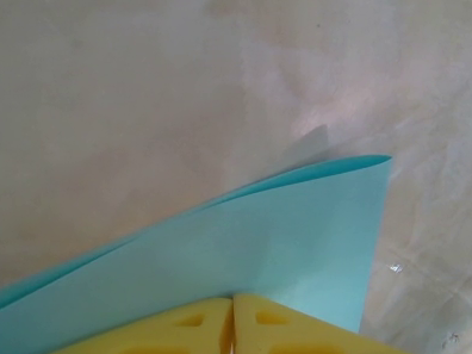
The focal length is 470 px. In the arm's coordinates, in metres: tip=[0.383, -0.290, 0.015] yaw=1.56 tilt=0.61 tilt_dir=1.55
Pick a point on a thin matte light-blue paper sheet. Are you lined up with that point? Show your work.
Thin matte light-blue paper sheet: at (291, 238)
Going straight down, the gripper lands at: (227, 316)
Gap right in the picture ≈ 0.013 m
Gap up in the picture ≈ 0.015 m
Picture right, in the arm's axes = (cos(yaw), sin(yaw)) = (cos(1.56), sin(1.56)) = (0.011, 1.000)
Picture up, in the arm's axes = (-sin(yaw), cos(yaw)) = (-1.000, 0.011)
Move = gap right * picture right + gap up * picture up = 0.013 * (0.011, 1.000) + 0.015 * (-1.000, 0.011) = (-0.015, 0.013) m
New position = tip + move = (0.383, -0.290) + (-0.015, 0.013) = (0.368, -0.277) m
Distance to move = sqrt((-0.015)^2 + 0.013^2) = 0.01985 m
Lined up (within 0.02 m)? 0.01985 < 0.02, so yes
